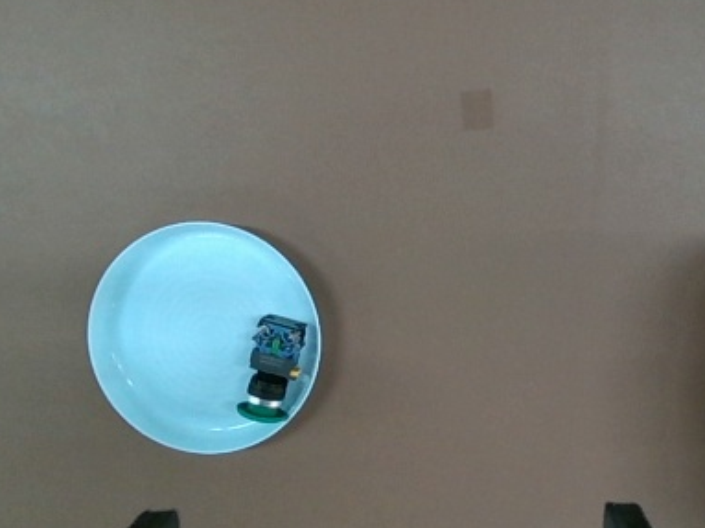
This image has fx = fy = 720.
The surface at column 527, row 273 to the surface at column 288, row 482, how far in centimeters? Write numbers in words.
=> twenty-six centimetres
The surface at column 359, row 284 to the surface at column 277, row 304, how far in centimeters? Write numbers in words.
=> seven centimetres
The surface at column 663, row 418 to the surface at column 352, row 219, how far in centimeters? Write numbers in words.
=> twenty-nine centimetres
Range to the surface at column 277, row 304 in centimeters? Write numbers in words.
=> fifty-eight centimetres
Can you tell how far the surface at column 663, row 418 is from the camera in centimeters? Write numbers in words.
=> fifty-four centimetres
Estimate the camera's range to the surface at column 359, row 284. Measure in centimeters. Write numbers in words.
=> fifty-seven centimetres
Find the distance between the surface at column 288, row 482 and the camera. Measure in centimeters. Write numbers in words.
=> sixty centimetres
